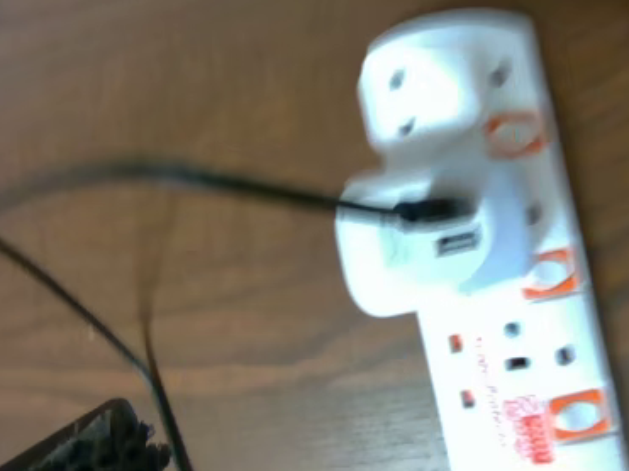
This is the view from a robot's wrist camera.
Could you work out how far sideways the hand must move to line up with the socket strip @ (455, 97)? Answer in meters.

0.020 meters to the right.

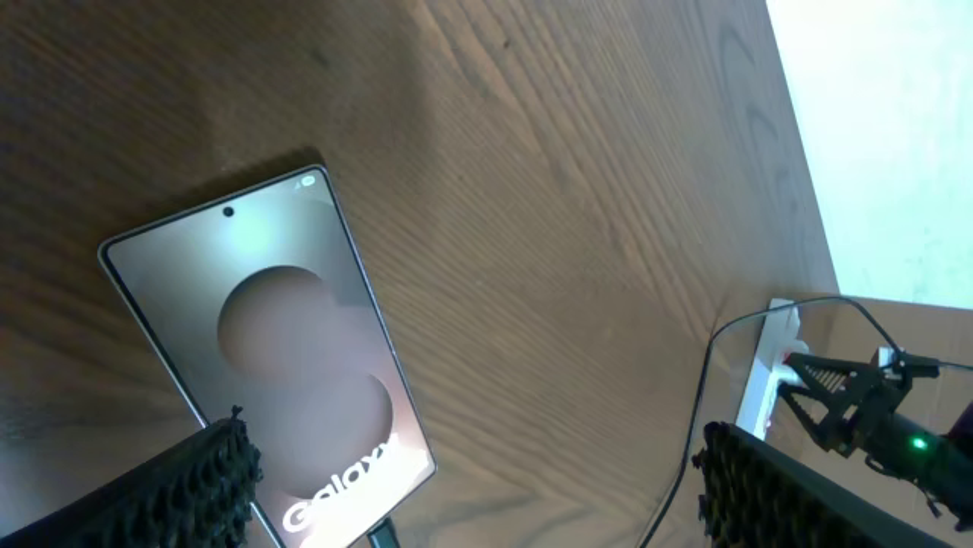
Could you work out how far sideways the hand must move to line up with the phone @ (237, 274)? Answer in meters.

0.087 meters to the left.

